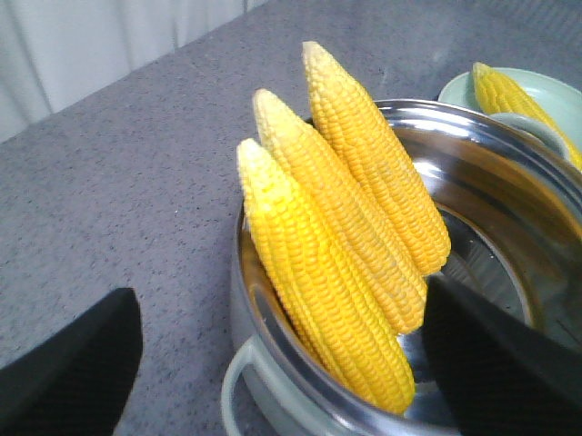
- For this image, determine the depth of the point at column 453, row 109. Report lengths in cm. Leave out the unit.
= 34
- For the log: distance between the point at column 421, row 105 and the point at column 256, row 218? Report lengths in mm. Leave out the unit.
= 179
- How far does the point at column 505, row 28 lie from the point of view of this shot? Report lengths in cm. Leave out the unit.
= 68
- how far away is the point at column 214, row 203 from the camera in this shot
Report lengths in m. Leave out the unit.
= 0.45
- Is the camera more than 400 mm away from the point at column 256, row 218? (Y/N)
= N
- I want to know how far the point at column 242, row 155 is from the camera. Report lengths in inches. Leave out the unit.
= 10
